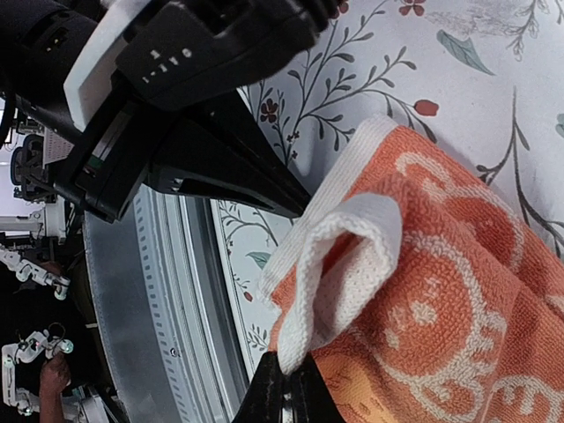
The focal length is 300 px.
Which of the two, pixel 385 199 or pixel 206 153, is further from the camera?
pixel 206 153

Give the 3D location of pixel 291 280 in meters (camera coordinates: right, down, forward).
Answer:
(0.004, 0.038, 0.156)

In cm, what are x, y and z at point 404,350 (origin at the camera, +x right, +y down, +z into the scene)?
(3.8, 4.4, 8.3)

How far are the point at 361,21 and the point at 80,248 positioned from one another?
3.441ft

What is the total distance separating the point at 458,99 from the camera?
104mm

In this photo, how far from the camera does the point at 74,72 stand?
0.060 metres

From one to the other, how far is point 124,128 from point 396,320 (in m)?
0.112

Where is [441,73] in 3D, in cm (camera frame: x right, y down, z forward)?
(6.8, -5.8, 10.7)

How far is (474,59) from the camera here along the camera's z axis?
0.317 feet

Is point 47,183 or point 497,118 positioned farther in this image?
point 47,183

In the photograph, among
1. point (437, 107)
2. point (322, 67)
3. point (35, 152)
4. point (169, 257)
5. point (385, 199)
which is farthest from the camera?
point (35, 152)

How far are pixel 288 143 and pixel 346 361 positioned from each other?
0.118 meters

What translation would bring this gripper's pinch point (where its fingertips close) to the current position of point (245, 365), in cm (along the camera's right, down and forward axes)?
(-3.1, 7.1, 12.1)

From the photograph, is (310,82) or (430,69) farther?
(310,82)

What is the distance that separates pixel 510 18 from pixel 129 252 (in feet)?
1.418

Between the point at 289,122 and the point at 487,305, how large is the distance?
13.6 centimetres

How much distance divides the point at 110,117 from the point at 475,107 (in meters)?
0.141

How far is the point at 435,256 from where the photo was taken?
0.263ft

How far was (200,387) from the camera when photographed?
25.1cm

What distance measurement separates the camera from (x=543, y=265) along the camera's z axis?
0.253 feet

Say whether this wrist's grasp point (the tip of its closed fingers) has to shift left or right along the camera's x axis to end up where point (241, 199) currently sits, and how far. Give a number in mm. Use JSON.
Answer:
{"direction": "left", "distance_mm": 23}

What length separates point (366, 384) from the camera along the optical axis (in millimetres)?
95

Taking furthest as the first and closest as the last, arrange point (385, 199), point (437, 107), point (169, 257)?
1. point (169, 257)
2. point (437, 107)
3. point (385, 199)

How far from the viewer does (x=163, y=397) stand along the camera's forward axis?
0.327m

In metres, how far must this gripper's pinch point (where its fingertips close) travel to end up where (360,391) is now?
0.033

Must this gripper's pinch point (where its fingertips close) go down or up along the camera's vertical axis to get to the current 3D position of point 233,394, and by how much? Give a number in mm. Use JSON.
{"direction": "down", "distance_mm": 108}

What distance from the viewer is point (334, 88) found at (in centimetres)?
14.5
